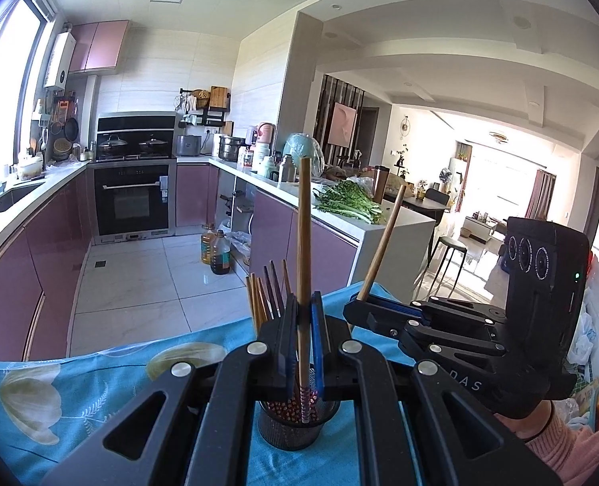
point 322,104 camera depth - 3.22 metres
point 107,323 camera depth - 1.09 metres
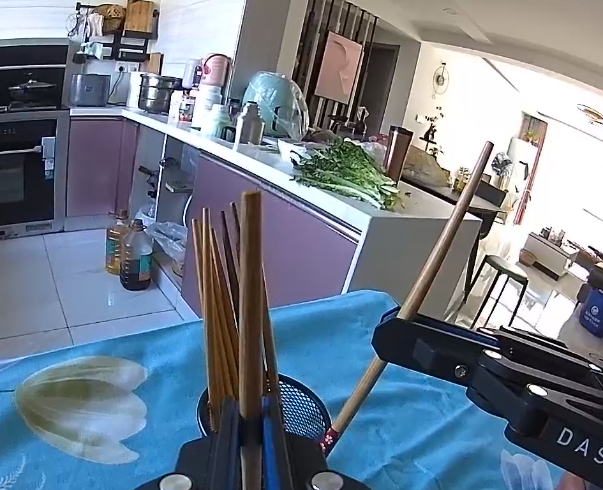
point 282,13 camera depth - 1.76 metres
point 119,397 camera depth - 0.31 metres
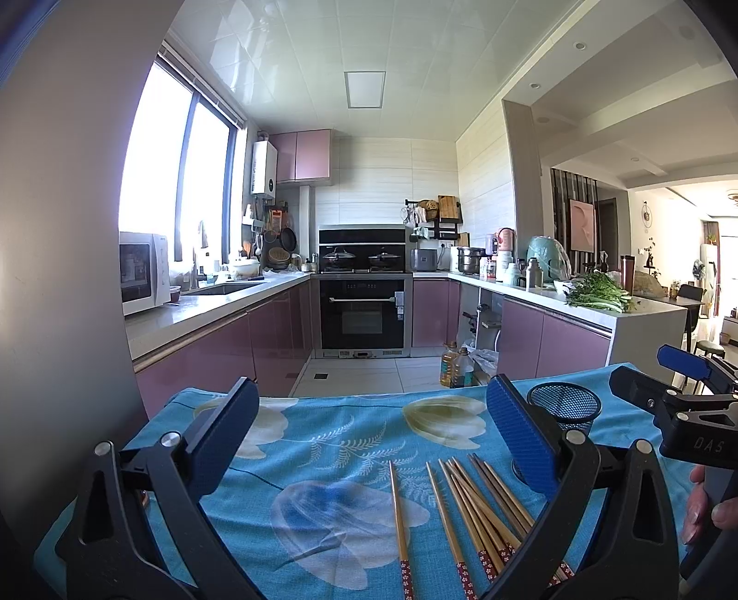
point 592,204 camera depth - 2.93 metres
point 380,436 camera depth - 0.34 metres
